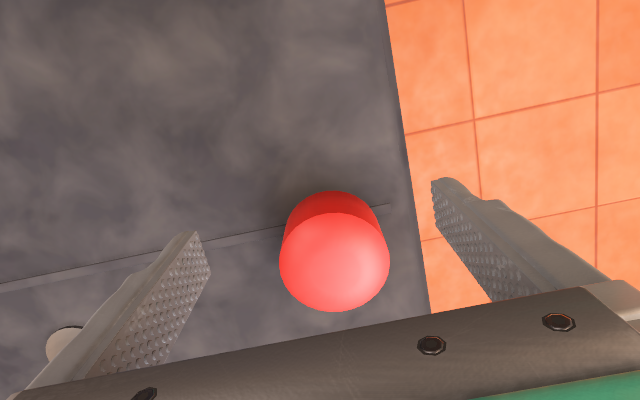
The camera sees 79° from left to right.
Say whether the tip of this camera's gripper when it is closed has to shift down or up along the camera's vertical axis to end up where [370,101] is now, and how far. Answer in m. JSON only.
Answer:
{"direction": "up", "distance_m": 0.079}

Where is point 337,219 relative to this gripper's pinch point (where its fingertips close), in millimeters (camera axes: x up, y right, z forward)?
(2, 12, 49)

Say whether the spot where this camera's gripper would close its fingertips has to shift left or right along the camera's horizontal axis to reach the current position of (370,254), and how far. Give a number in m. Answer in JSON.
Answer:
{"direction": "right", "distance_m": 0.032}

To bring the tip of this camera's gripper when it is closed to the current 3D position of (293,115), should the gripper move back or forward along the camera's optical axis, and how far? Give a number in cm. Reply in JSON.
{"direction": "forward", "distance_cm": 7.7}

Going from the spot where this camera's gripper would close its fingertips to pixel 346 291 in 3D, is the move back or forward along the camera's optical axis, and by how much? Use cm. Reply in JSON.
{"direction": "forward", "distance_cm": 5.8}

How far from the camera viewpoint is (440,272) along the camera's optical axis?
111.2 cm

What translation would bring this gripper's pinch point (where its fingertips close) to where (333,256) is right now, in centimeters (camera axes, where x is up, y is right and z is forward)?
(-2.0, 1.0, 5.0)

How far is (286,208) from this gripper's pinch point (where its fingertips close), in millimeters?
101

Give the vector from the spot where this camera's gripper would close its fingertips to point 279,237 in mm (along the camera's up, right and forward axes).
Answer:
(-14, -28, 105)

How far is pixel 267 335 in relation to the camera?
0.318 meters

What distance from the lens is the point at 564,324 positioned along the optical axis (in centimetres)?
6.3

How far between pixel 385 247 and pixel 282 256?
0.064 meters

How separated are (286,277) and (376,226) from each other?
0.214 feet

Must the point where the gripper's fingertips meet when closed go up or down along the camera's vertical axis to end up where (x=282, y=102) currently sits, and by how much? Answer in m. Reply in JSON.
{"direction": "up", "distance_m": 0.078}

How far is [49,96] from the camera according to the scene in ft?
0.844

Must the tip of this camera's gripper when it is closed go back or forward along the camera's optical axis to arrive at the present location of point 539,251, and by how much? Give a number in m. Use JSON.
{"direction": "back", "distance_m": 0.082}

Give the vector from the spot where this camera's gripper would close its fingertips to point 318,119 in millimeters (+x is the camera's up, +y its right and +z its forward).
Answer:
(67, 1, 77)

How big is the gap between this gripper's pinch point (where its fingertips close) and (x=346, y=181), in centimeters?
9.7

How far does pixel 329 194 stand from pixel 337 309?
0.251 feet

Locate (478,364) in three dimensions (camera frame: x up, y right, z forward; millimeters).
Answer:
(-25, 24, 59)
